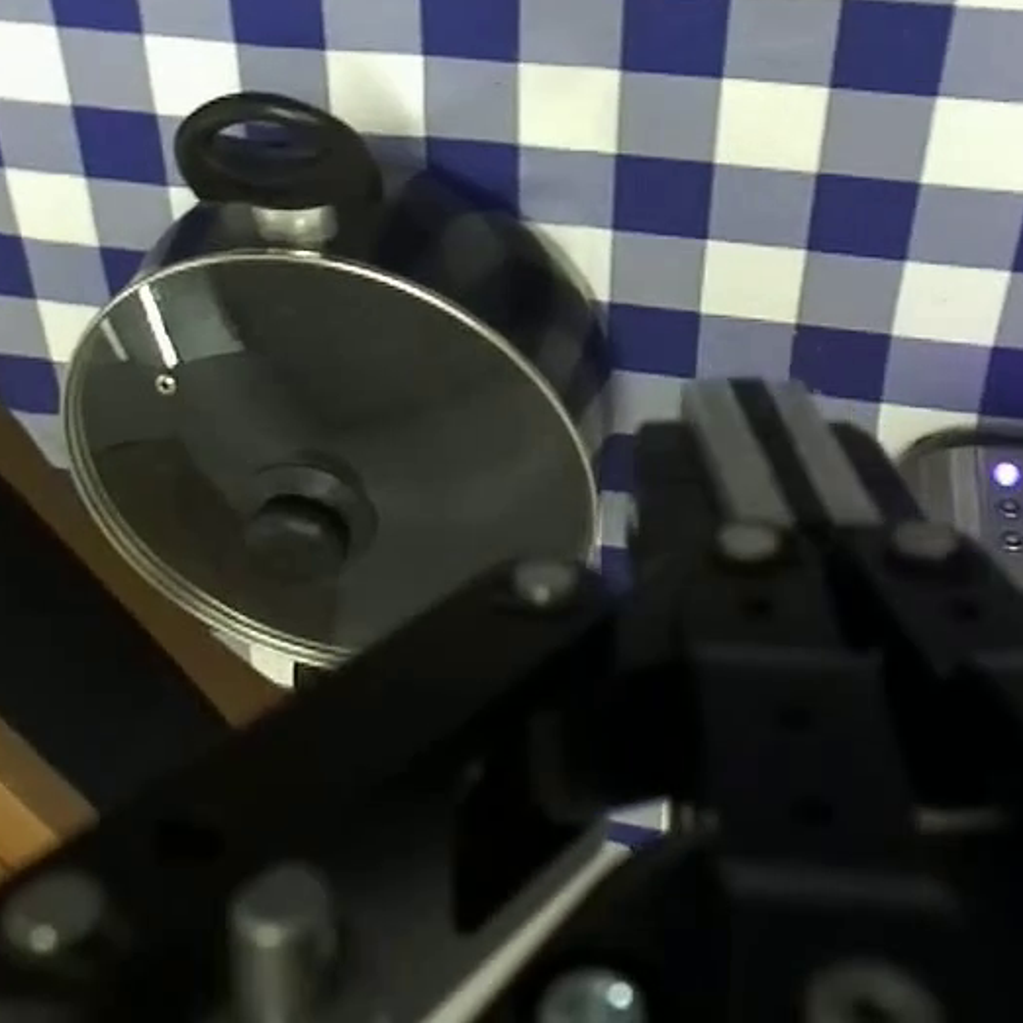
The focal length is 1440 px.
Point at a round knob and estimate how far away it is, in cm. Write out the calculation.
Location: (296, 530)
Opposite edges: (244, 529), (348, 547)
Size in the image = √((348 − 244)² + (547 − 529)²) = 106 px
True size ≈ 5.0 cm
Distance = focal length × true size / size in the image = 1440 × 5.0 / 106 = 67.9 cm
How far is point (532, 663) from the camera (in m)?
0.110
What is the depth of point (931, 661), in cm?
11.5
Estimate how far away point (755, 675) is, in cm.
10.3
